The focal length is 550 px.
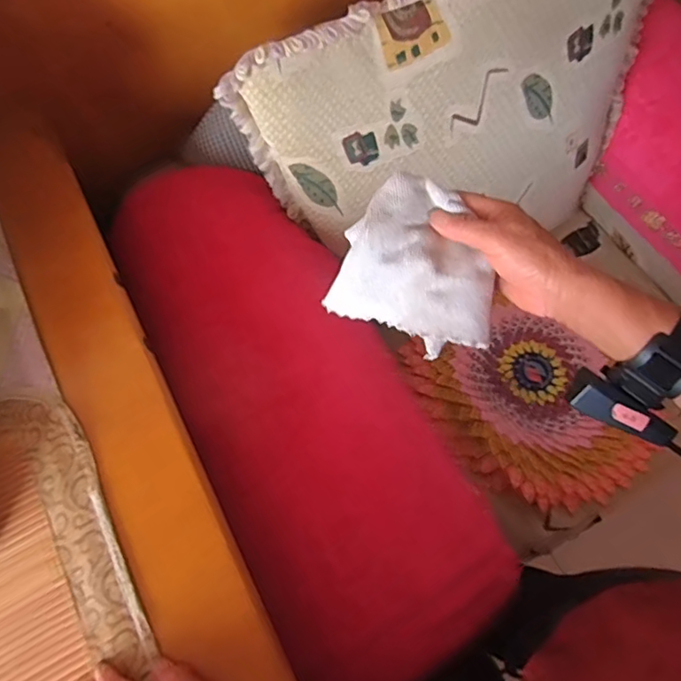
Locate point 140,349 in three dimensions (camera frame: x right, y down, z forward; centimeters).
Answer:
(-21.2, 0.8, 58.8)

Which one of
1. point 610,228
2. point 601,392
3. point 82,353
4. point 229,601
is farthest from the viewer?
point 610,228

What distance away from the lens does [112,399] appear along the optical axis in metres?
0.562

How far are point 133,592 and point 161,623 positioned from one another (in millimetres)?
38

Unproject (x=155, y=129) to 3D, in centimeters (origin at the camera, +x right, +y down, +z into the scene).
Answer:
(-28.2, -32.3, 82.7)

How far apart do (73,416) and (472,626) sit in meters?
0.489

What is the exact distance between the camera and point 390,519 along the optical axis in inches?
26.08

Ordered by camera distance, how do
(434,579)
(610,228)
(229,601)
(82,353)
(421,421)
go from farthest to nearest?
(610,228) → (421,421) → (434,579) → (82,353) → (229,601)

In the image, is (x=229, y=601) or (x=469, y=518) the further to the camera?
(x=469, y=518)

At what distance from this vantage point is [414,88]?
2.313 feet

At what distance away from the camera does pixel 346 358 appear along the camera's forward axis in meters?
0.729

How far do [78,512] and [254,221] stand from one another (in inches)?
16.50

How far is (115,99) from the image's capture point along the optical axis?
2.511 feet

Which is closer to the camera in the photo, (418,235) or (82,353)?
(418,235)

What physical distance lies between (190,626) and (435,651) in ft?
0.936

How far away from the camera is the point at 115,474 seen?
53.8 cm

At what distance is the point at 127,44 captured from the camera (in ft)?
2.298

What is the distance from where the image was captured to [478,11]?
0.671 m

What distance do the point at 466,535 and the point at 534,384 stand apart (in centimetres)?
33.4

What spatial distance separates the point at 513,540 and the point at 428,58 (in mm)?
705

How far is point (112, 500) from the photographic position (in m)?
0.530

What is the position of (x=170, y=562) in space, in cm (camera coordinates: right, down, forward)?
(-15.2, 19.6, 50.8)
